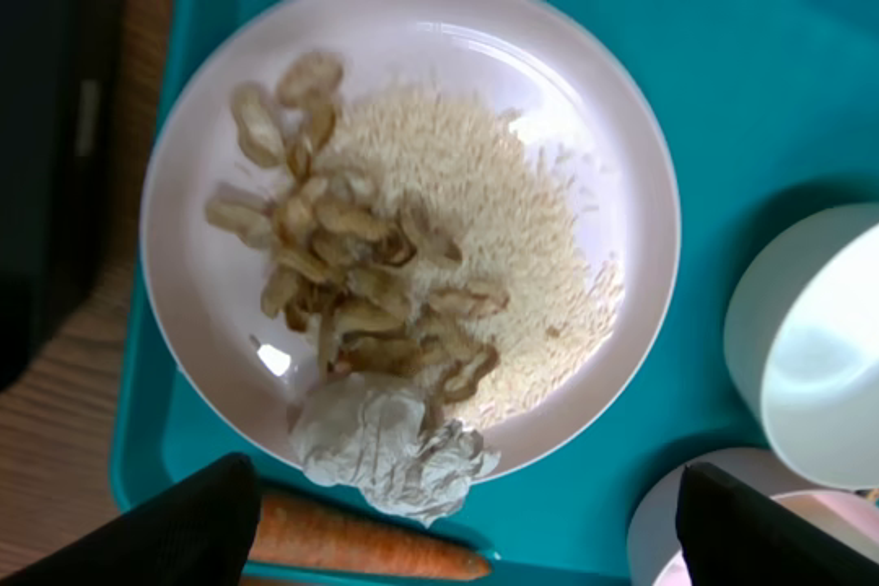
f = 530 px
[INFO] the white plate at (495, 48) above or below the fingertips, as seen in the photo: above
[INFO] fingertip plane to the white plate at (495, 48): 0.127 metres
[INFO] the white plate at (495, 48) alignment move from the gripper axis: 0.009 metres right, 0.069 metres up
